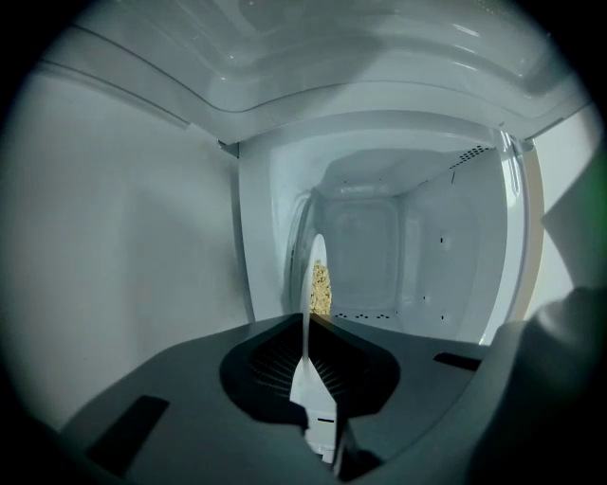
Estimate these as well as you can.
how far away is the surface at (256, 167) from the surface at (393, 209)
309 mm

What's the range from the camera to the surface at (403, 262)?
282 mm

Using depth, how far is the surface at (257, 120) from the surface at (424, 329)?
352 mm

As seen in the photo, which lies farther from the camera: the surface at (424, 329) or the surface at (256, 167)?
The surface at (424, 329)

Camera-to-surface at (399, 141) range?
79 mm

